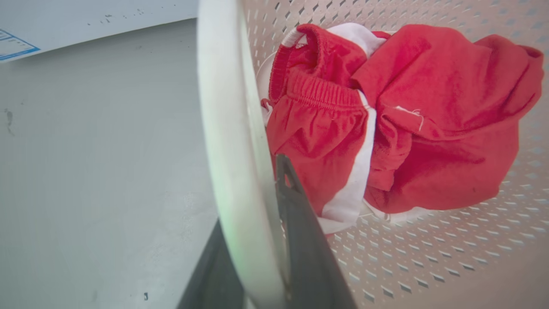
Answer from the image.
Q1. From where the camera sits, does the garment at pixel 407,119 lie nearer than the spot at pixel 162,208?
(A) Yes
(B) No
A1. (A)

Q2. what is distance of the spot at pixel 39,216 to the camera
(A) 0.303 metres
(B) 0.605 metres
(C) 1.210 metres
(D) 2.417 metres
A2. (A)

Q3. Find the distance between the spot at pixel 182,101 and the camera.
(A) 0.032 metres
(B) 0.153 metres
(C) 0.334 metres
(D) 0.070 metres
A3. (C)

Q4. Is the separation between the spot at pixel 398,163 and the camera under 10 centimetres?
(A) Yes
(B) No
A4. (B)

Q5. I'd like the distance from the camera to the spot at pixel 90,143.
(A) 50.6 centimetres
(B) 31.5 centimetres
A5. (B)

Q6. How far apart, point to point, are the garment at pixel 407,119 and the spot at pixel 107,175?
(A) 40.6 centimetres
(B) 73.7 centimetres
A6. (A)

